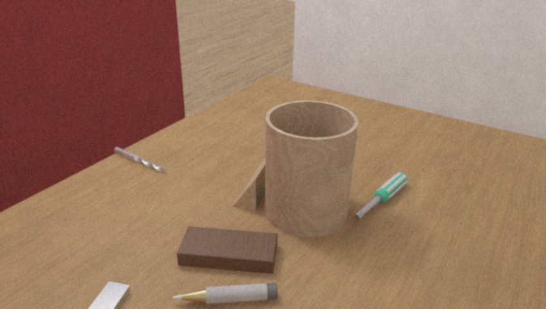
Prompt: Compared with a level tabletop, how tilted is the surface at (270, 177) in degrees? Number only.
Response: 90

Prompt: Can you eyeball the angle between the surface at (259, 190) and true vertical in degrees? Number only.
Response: 0

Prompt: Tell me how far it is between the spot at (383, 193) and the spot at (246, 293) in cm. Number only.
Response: 24.6

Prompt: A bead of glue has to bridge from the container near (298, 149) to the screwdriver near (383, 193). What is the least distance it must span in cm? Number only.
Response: 0.9

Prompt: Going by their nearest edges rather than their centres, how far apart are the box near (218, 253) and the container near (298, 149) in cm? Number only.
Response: 2.6

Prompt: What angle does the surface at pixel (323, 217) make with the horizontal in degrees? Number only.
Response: 90

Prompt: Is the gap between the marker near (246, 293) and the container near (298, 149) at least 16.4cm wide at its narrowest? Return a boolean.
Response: False

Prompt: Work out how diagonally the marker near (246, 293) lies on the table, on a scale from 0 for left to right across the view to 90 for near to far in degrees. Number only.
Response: 6

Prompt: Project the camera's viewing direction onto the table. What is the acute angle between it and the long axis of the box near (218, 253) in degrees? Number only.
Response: 84

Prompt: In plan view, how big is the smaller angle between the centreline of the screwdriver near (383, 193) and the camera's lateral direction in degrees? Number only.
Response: 50

